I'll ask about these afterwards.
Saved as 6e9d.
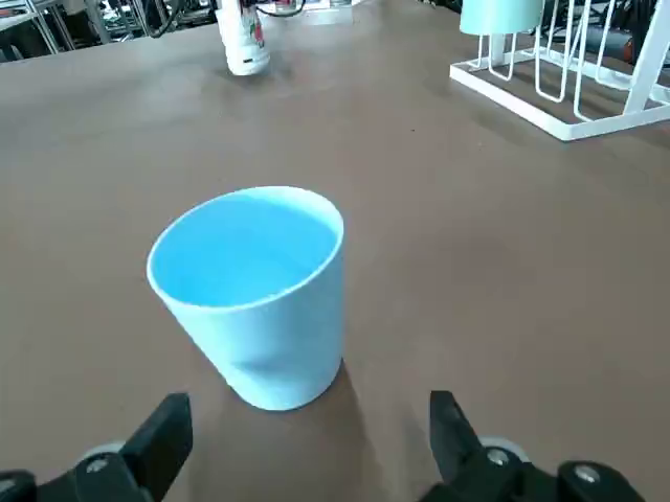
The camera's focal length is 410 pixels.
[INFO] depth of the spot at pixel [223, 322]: 5.3 inches
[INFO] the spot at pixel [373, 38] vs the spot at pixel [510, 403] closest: The spot at pixel [510, 403]
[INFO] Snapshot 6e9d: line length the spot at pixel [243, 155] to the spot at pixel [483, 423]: 13.2 inches
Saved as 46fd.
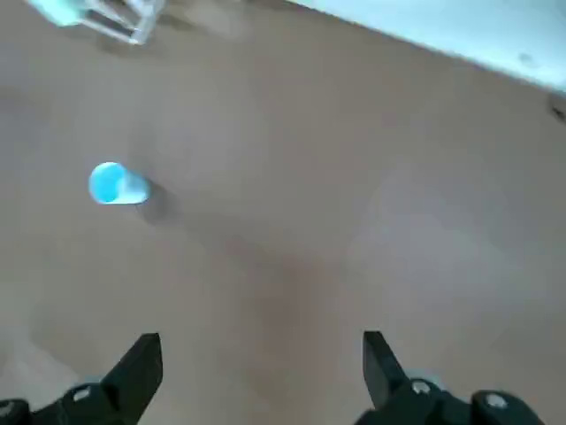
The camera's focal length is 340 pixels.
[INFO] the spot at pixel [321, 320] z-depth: 23.4 inches
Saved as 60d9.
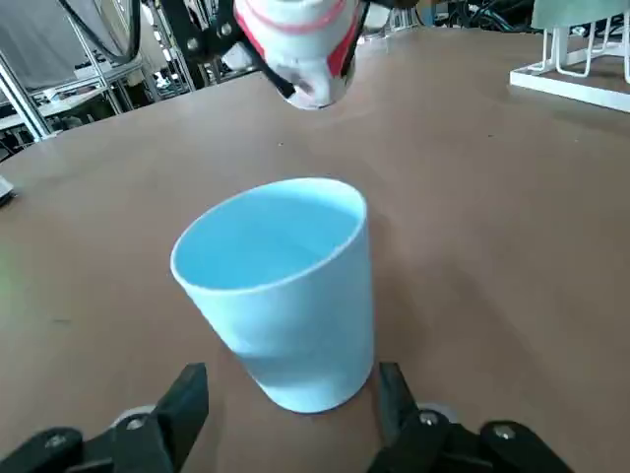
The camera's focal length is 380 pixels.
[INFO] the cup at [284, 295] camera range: 4.6 inches
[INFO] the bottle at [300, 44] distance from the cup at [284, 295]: 5.5 inches
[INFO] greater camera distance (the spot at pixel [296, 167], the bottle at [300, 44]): The spot at pixel [296, 167]
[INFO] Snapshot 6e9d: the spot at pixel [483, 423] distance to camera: 6.9 inches
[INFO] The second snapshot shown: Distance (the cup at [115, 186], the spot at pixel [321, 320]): 17.8 inches
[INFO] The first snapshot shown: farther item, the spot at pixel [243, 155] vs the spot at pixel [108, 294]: The spot at pixel [243, 155]
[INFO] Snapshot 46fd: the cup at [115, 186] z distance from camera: 25.3 inches
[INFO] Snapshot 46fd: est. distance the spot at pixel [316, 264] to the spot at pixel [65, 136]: 24.4 inches
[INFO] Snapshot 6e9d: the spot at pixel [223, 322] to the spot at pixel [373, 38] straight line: 29.0 inches
